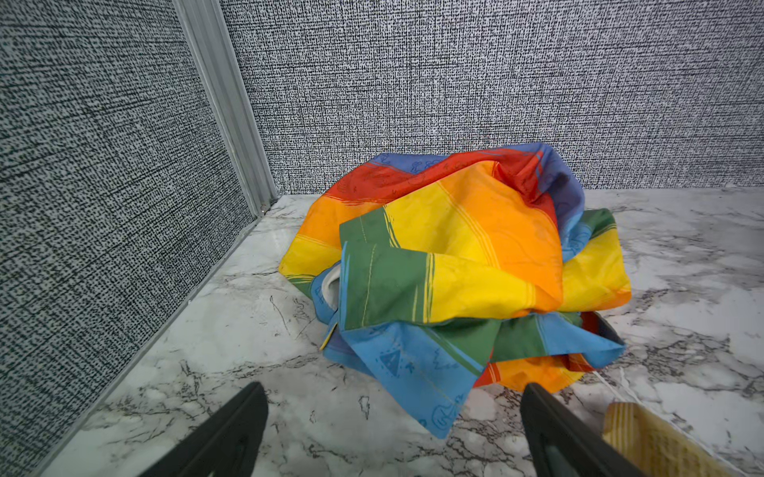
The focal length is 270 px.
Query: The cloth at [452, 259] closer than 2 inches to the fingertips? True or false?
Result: False
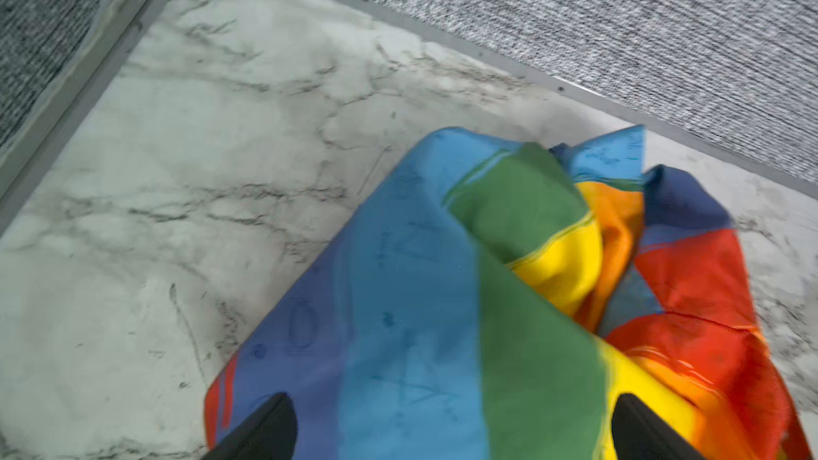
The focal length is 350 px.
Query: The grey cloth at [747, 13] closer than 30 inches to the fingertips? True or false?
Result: True
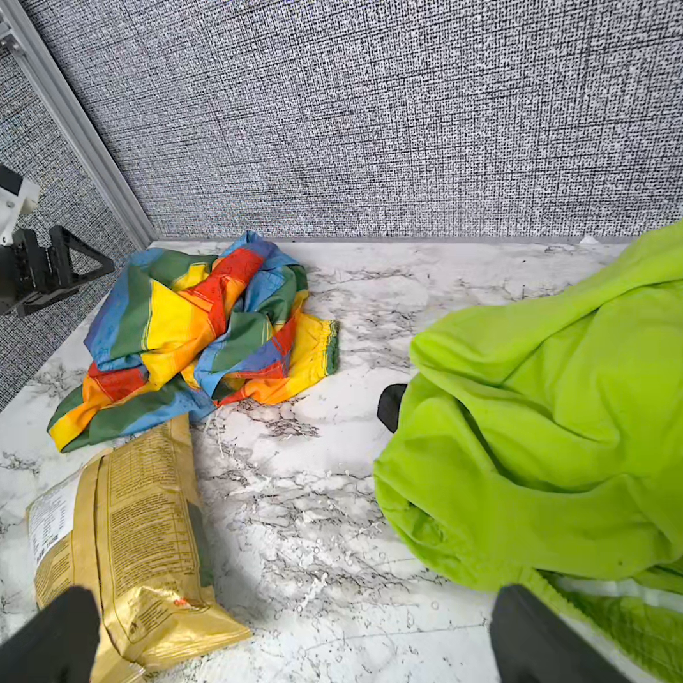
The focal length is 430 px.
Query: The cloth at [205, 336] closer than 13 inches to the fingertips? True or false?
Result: False
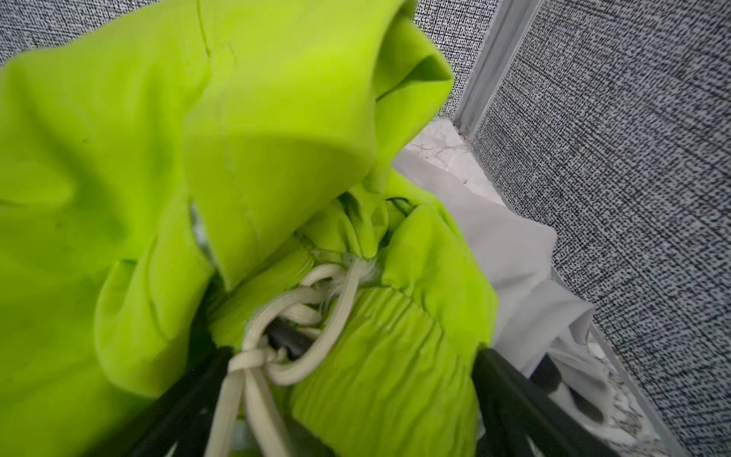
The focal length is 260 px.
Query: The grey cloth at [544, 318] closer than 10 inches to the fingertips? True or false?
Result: True
